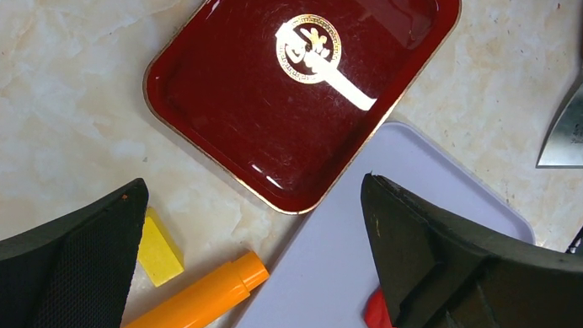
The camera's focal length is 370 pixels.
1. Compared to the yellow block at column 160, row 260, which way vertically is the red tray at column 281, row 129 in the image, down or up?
Up.
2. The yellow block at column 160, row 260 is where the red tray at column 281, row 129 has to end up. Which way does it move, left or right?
Left.
